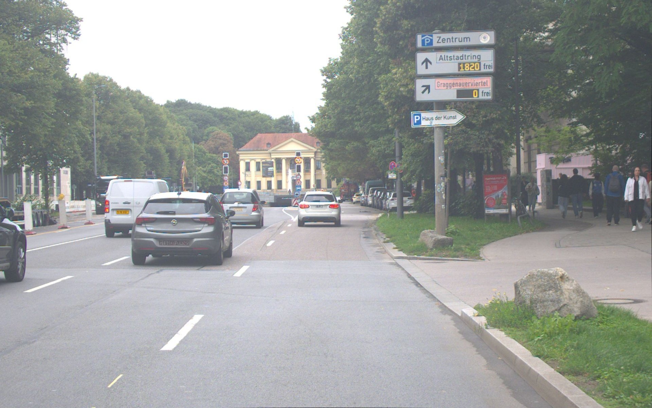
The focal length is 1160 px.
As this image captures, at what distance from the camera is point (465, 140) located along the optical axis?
97.0 ft

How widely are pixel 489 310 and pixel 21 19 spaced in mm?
53595

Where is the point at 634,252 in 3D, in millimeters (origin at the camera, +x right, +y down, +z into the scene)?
(6758, 1126, 25308)

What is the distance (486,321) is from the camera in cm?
1259

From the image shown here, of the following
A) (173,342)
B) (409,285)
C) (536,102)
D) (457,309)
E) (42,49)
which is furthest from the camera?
(42,49)

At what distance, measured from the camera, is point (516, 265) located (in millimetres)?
22695

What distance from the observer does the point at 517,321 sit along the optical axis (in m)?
11.5

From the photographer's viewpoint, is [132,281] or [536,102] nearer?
[132,281]

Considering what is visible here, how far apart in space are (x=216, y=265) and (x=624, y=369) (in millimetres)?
16233

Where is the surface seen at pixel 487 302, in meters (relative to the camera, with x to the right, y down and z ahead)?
(2.21, 1.38, 15.74)

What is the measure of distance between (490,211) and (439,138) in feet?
26.6

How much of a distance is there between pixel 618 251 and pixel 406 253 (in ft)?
15.5

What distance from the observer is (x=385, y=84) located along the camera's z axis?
42485mm

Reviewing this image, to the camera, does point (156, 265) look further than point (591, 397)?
Yes

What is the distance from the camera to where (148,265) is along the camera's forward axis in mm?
22470

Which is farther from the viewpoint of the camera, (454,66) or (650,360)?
(454,66)

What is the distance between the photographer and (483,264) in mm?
23367

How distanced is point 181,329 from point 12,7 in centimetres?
5282

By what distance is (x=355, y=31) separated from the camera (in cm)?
5282

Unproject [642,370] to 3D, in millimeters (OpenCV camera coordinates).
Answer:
(2325, 1236, 8498)

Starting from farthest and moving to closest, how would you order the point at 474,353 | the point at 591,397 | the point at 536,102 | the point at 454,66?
the point at 536,102
the point at 454,66
the point at 474,353
the point at 591,397

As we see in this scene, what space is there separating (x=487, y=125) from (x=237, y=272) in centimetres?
1031

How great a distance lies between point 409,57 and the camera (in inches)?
1634
